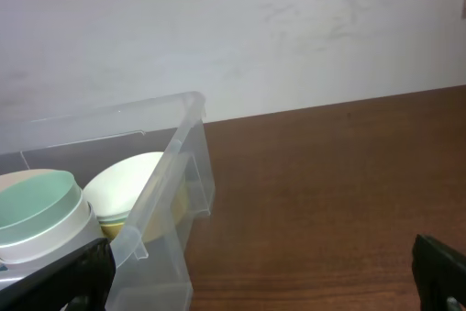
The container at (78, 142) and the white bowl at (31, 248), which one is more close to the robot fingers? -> Nearer: the white bowl
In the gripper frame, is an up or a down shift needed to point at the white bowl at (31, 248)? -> Down
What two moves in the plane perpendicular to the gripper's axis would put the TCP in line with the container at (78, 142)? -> Left by 10.3 inches, down by 4.2 inches
